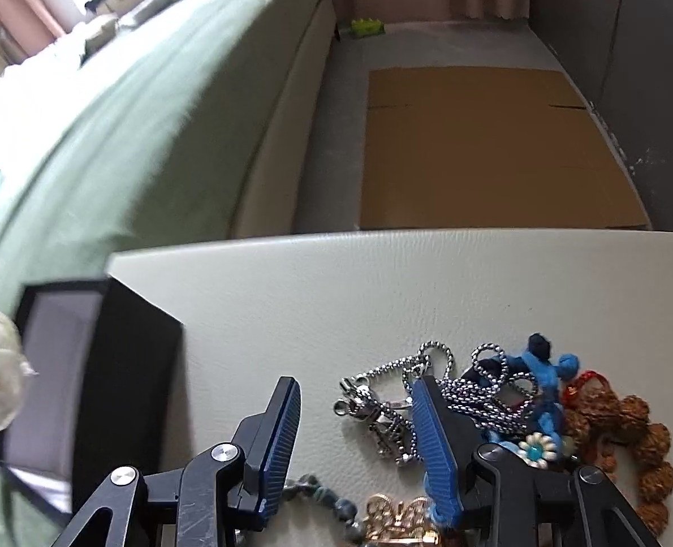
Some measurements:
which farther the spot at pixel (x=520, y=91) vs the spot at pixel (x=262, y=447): spot at pixel (x=520, y=91)
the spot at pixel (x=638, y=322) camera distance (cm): 12
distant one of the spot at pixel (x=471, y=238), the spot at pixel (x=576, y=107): spot at pixel (x=576, y=107)
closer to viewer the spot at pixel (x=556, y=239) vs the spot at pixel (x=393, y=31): spot at pixel (x=556, y=239)
